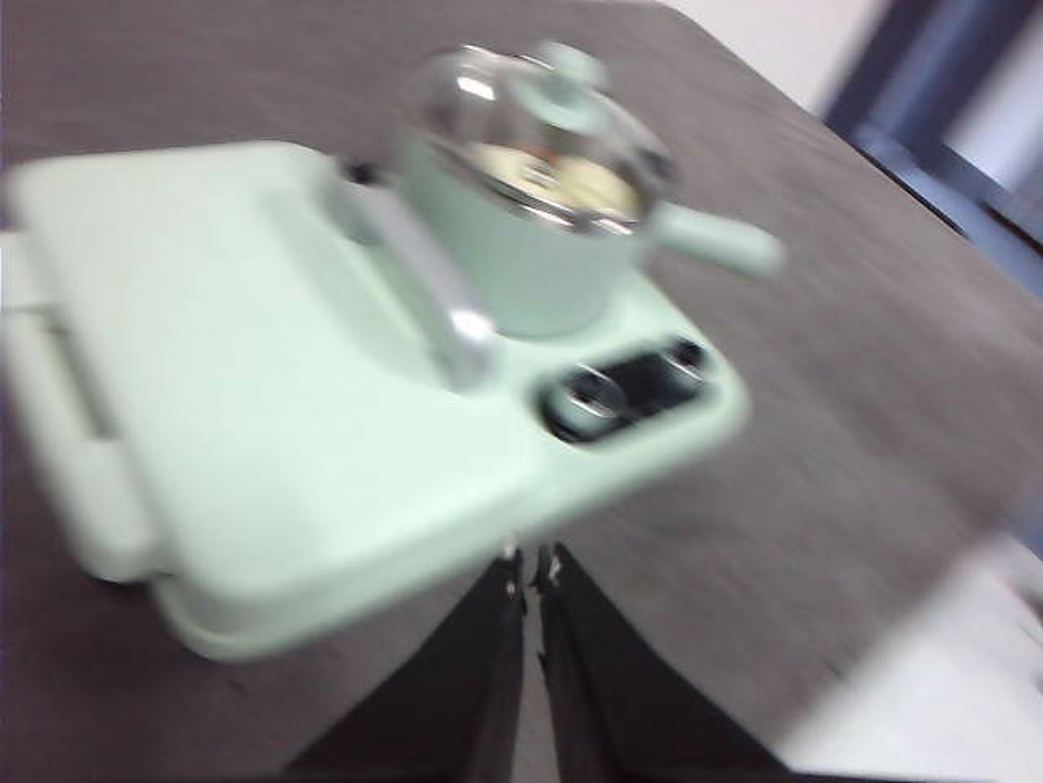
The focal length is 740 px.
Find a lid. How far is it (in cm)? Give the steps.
Pixel: (527, 126)
Edges: (431, 57), (658, 198)
Size in pixels = √((658 − 431)² + (198 − 57)²) = 267 px
Physical size ≈ 15.6 cm
Distance = focal length × physical size ÷ size in pixels = 740 × 15.6 ÷ 267 = 43.2 cm
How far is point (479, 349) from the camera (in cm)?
33.0
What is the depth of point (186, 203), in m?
0.371
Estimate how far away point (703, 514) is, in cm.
46.8
